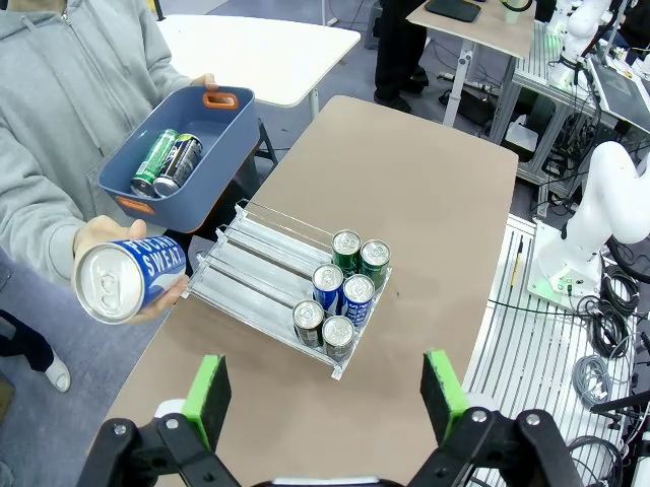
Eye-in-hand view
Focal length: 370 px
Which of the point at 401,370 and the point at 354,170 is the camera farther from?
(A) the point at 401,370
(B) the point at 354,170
B
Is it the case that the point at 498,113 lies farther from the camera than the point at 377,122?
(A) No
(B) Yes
B
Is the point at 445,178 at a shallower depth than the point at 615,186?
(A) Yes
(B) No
B
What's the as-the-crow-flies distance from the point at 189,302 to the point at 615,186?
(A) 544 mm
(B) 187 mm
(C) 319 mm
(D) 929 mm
D
